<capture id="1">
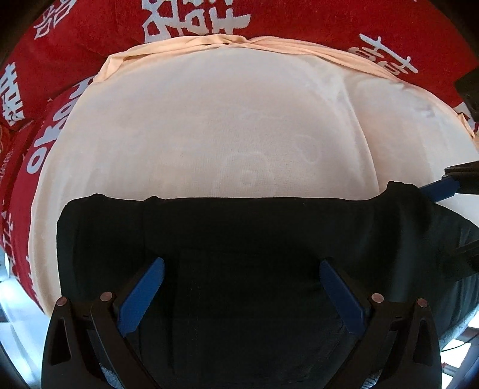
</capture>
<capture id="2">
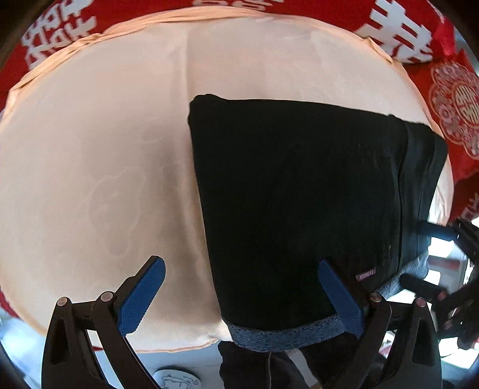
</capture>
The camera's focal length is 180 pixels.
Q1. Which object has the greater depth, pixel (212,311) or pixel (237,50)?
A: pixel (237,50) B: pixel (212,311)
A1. A

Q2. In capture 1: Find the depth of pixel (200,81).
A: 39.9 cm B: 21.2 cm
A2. B

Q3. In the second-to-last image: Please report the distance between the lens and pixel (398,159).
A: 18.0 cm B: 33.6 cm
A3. A

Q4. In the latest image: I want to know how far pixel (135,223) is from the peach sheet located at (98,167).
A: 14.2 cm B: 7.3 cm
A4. B

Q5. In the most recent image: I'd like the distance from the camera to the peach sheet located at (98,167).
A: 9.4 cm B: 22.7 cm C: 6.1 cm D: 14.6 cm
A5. D

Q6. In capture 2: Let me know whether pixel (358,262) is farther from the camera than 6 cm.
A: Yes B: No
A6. A

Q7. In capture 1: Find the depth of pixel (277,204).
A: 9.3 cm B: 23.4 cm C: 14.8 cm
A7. C

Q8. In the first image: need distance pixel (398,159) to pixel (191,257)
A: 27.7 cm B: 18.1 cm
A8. A

